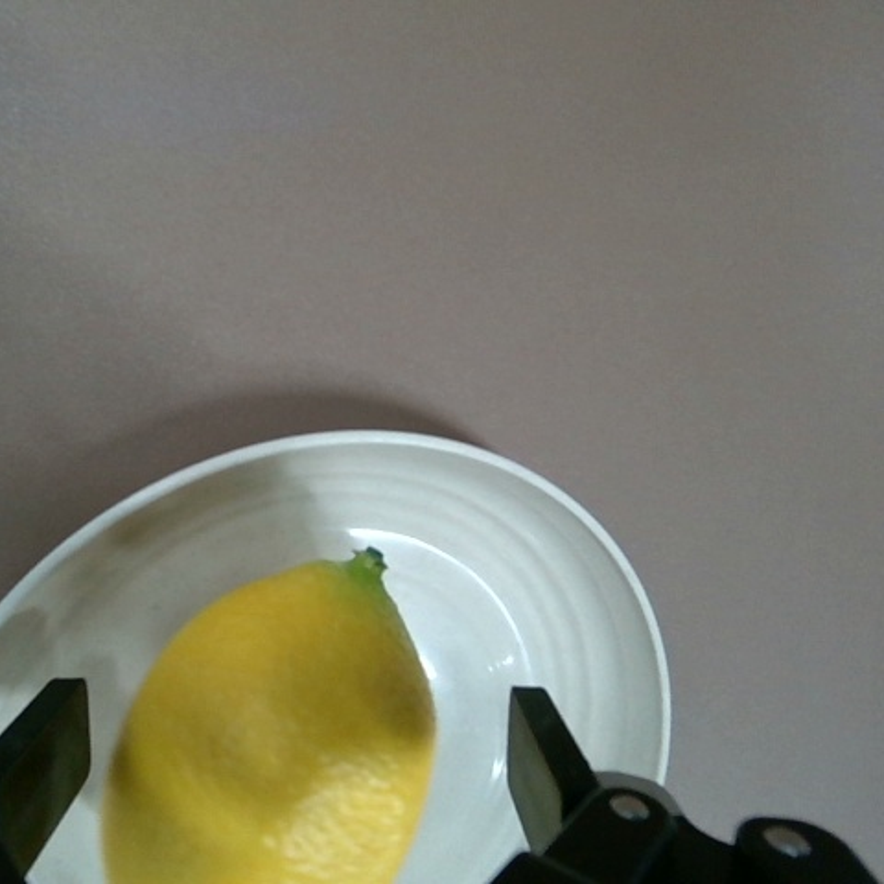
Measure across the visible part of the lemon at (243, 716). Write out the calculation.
Actual span: about 6.4 cm
Endpoints: (129, 716), (433, 716)
Span in pixels = 433 - 129 = 304 px
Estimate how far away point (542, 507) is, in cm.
18.2
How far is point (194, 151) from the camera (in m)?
0.164
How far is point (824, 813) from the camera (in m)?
0.267
